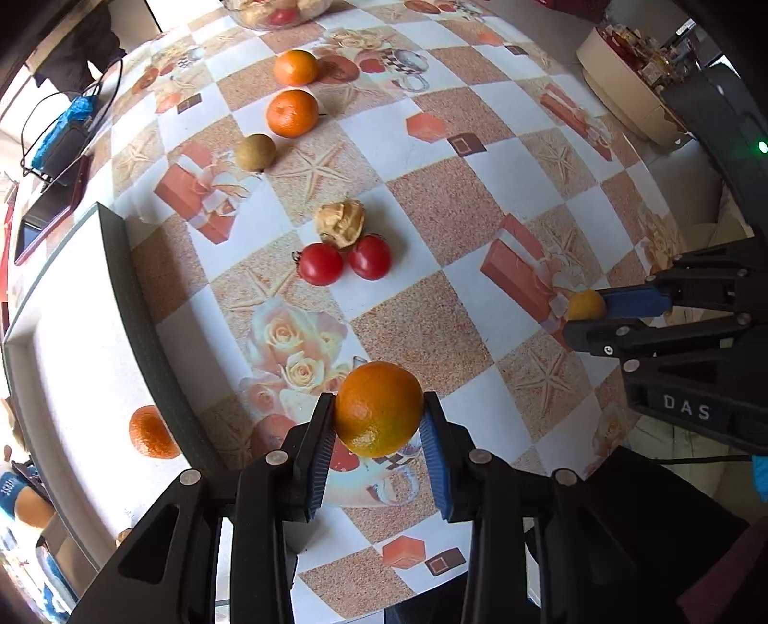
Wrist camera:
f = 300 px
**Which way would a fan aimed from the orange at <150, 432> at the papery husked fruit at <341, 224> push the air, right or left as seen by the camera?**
right

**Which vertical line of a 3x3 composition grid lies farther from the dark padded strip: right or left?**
right

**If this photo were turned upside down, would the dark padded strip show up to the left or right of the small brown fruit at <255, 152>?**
right

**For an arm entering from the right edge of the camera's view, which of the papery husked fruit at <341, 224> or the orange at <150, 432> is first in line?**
the papery husked fruit

